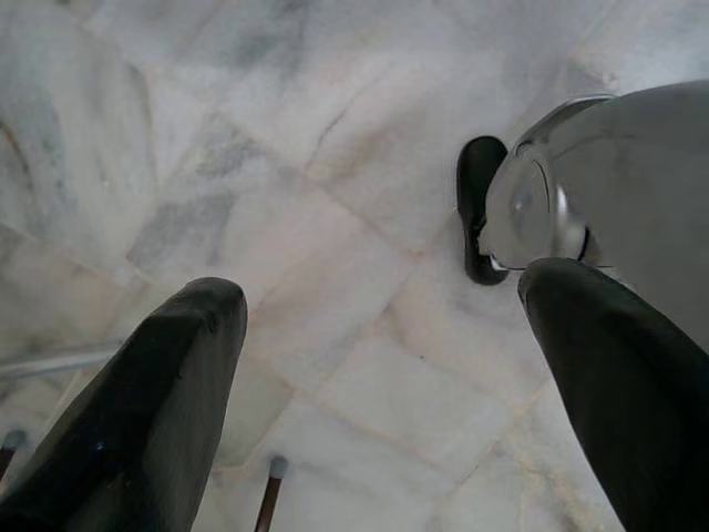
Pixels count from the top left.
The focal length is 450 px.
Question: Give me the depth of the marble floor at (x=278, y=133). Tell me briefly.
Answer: 585mm.

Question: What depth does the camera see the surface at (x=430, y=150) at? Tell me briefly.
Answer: About 570mm.

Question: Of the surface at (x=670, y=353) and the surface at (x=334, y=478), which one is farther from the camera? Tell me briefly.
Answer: The surface at (x=334, y=478), I'd say.

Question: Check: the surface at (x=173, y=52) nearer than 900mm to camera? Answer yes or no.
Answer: Yes

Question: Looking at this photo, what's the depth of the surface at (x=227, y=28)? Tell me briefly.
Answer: About 564mm from the camera.

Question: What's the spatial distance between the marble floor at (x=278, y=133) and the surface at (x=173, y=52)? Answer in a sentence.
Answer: It's about 171mm.

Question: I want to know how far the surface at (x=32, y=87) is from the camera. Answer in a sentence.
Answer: It's 613mm away.

